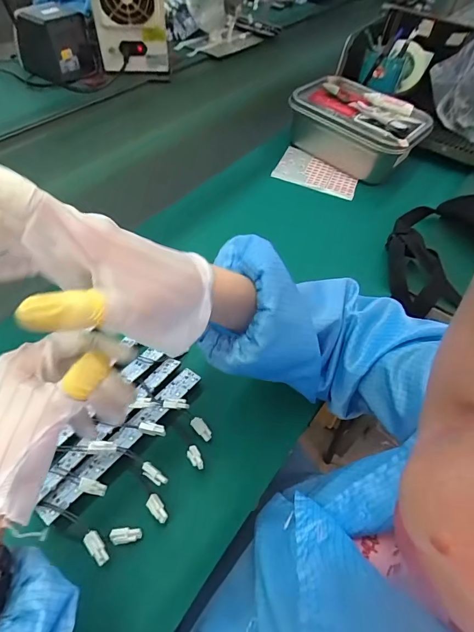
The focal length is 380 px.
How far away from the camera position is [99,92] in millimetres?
832

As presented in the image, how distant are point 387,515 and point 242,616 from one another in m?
0.168

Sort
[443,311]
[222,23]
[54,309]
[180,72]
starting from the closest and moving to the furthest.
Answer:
[54,309]
[443,311]
[180,72]
[222,23]

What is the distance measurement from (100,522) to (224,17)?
128.0 centimetres

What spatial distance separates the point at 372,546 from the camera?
25.9 cm

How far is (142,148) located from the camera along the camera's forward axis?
83.1 centimetres

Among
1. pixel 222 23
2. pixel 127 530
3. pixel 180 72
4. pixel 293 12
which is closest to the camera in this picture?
pixel 127 530

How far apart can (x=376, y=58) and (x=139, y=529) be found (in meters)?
0.997

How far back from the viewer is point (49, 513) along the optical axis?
335mm

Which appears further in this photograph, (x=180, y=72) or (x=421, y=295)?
(x=180, y=72)

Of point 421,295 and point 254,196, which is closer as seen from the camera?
point 421,295

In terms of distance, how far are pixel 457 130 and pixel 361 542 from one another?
862mm

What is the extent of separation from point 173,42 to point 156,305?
4.006 feet

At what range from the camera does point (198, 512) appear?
0.349 m

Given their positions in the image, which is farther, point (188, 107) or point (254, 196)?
point (188, 107)

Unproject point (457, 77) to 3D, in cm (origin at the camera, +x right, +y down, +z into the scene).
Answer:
(45.4, -49.1, 78.2)

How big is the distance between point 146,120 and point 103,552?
0.832 metres

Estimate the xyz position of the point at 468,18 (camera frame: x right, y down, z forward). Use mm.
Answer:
(834, -1071, 1364)

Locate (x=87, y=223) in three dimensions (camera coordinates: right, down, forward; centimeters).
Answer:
(-7.9, -4.9, 20.1)

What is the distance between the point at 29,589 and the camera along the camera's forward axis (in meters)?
0.216

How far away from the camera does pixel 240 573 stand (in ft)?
1.224

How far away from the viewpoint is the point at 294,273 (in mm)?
808

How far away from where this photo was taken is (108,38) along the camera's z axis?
2.788ft
